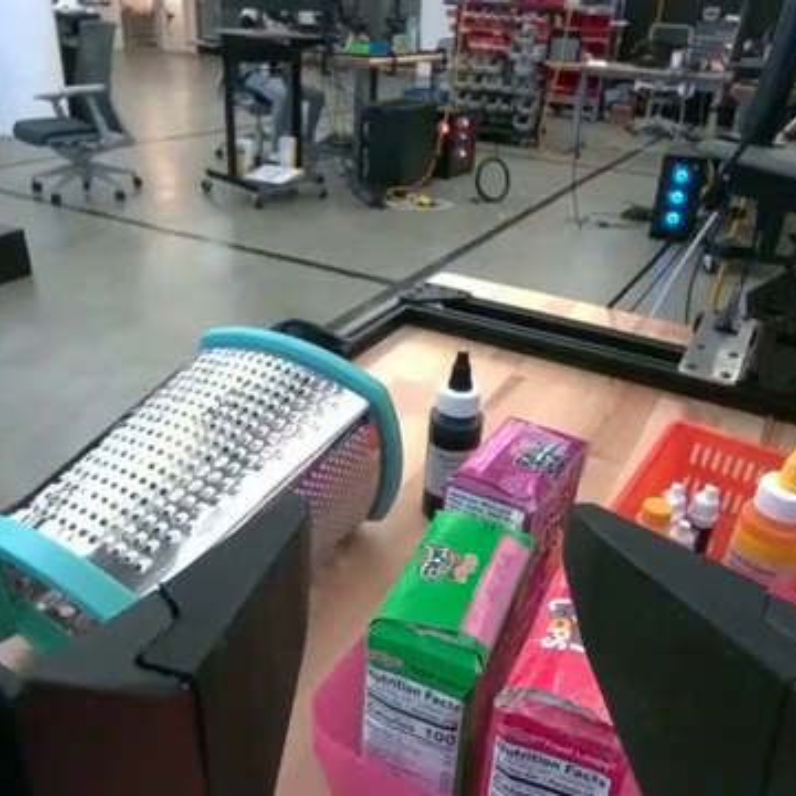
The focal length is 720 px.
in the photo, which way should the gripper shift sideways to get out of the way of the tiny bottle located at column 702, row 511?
left

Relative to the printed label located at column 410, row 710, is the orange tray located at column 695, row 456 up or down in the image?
up

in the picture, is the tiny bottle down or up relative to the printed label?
up

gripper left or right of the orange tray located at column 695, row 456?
left

